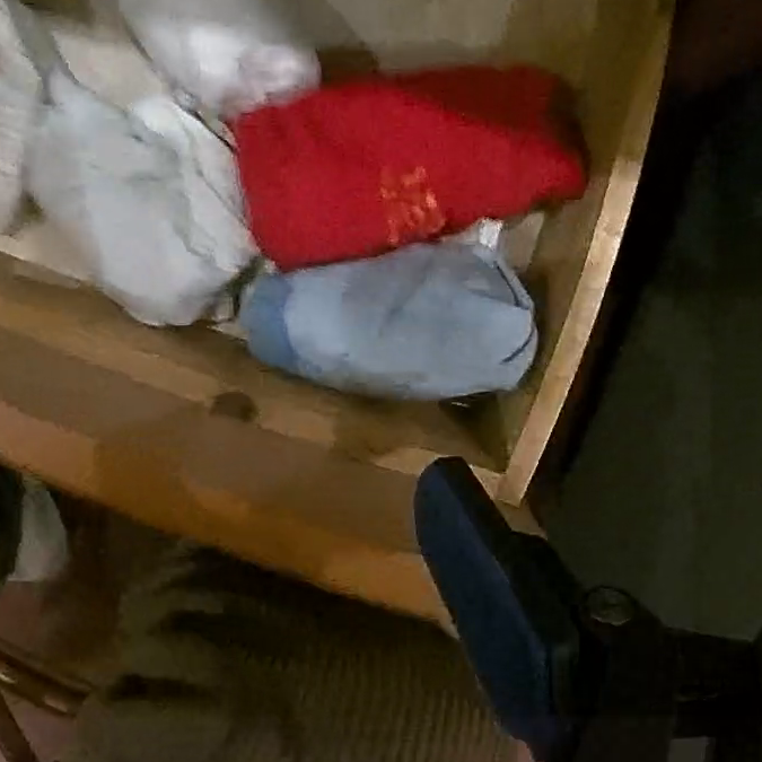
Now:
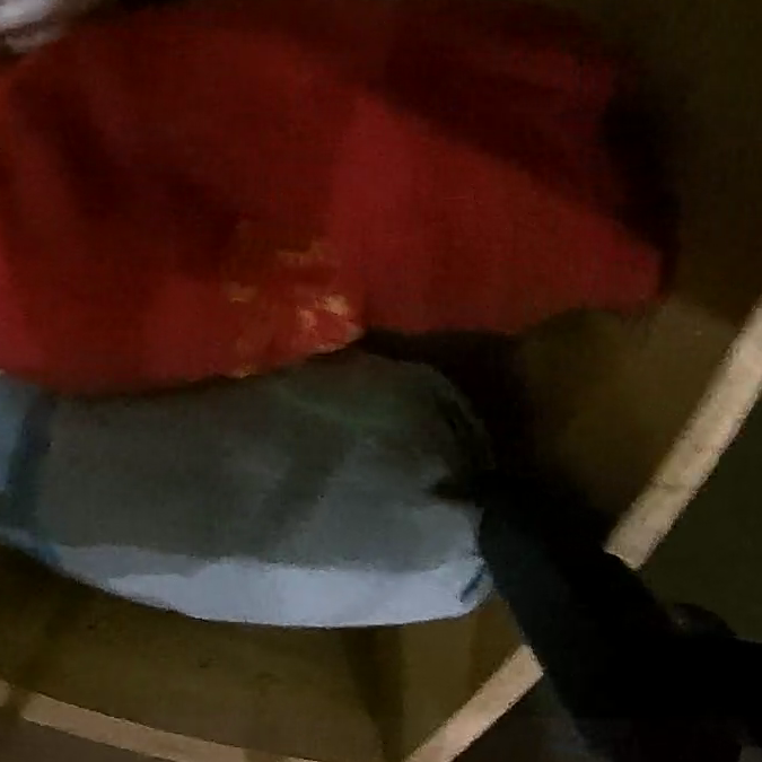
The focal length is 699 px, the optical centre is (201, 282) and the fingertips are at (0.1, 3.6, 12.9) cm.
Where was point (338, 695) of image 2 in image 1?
[466, 441]
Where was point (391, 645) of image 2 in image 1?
[492, 407]
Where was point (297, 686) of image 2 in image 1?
[444, 435]
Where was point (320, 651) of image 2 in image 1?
[449, 417]
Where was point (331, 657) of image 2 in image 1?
[455, 422]
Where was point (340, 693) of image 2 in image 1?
[466, 440]
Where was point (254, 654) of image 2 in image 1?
[415, 414]
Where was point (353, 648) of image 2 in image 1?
[466, 417]
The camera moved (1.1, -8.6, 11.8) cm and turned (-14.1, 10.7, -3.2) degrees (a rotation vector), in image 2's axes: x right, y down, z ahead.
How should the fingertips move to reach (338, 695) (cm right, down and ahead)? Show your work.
Match in image 1: (466, 441)
Lens distortion: too large to triangulate
Depth by eye ≈ 13.5 cm
Right of the camera ≈ 3.1 cm
Down from the camera ≈ 9.3 cm
Offset = (right, down, depth) - fingertips = (3.1, 9.3, 13.5) - (0.1, 3.6, 12.9) = (3.0, 5.7, 0.6) cm
Would closing now pinch that exact spot? no
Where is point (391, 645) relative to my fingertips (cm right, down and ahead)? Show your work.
Match in image 1: (492, 407)
Lens distortion: too large to triangulate
Depth by eye ≈ 14.5 cm
Right of the camera ≈ 4.5 cm
Down from the camera ≈ 8.6 cm
Offset = (right, down, depth) - fingertips = (4.5, 8.6, 14.5) - (0.1, 3.6, 12.9) = (4.4, 5.0, 1.6) cm
Would closing now pinch that exact spot? no
